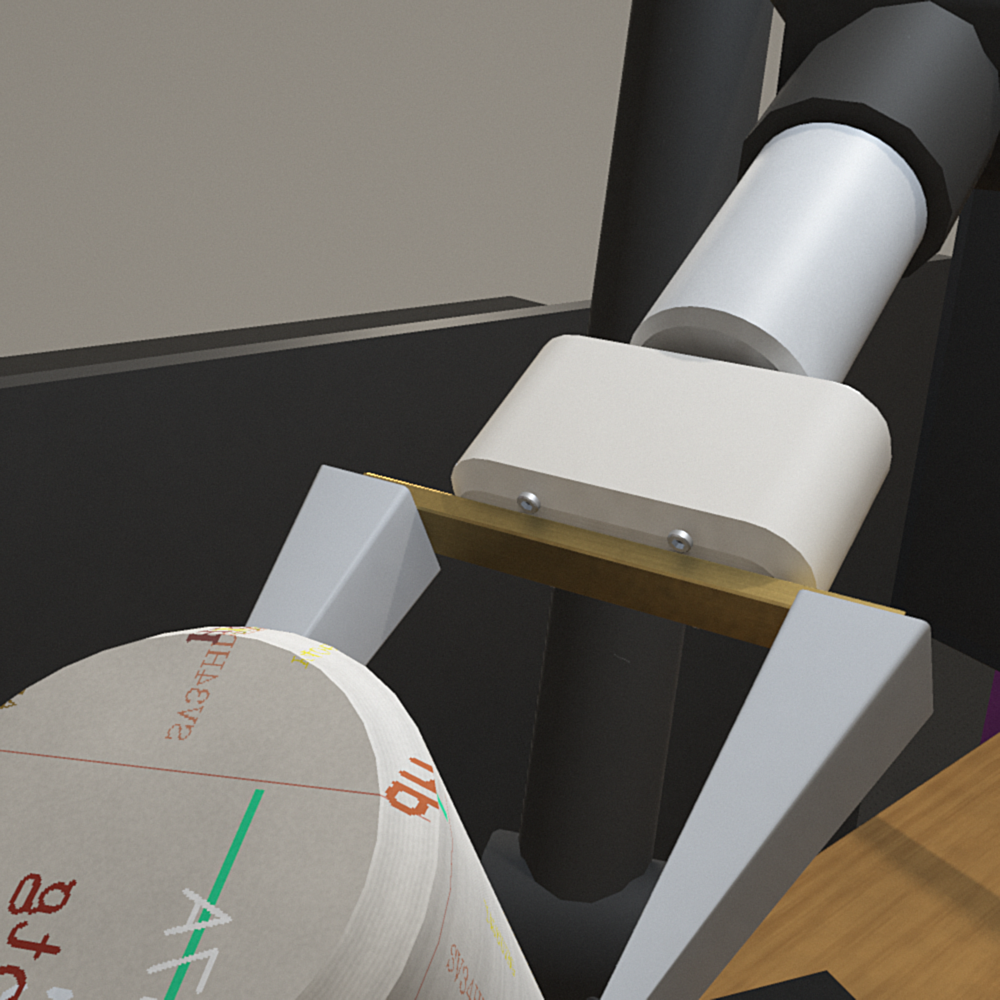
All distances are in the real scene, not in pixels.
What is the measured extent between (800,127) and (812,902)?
0.673m

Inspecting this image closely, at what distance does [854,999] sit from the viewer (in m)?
0.777

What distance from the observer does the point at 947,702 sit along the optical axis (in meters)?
2.918

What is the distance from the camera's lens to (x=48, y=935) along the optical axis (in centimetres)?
17.2

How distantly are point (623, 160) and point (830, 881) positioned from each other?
56.1cm

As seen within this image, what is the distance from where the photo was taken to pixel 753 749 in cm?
23.5

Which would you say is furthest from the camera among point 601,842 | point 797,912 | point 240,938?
point 797,912

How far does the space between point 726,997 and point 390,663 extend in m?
0.312

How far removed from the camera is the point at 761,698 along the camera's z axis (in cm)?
24.0

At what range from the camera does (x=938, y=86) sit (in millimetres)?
341

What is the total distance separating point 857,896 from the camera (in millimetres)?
913

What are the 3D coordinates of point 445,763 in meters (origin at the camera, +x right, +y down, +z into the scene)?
(-0.039, 0.191, 1.024)

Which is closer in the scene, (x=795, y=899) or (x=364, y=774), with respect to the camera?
(x=364, y=774)

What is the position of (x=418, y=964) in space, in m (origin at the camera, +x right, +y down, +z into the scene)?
(-0.010, 0.055, 0.169)

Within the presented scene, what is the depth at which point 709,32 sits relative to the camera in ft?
1.759

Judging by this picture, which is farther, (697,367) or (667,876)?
(697,367)

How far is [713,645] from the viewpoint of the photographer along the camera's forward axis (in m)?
1.256

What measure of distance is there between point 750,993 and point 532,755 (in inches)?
11.20

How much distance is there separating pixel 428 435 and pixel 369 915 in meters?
0.757

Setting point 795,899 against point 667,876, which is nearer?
point 667,876

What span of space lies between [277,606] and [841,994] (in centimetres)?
60.4

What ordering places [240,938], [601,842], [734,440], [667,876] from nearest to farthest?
[240,938] → [667,876] → [734,440] → [601,842]

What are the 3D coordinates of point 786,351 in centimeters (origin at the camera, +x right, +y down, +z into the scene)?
(6.0, -3.1, 29.7)
